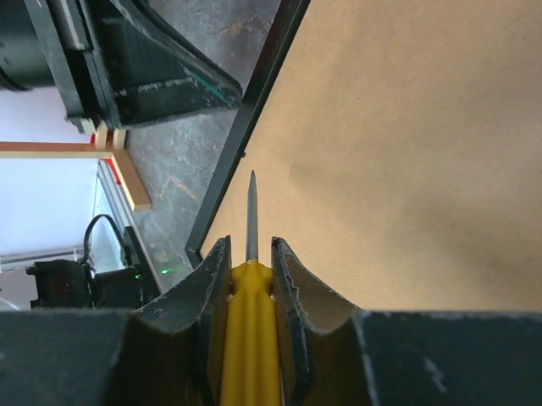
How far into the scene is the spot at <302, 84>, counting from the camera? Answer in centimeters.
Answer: 21.7cm
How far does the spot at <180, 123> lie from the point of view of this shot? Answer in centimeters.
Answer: 39.7cm
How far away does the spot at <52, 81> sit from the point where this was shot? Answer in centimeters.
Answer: 20.7cm
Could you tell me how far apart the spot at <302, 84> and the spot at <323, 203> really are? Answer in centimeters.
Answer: 7.2cm
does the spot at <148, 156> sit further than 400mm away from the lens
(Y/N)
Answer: Y
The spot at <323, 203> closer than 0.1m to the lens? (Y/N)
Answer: N
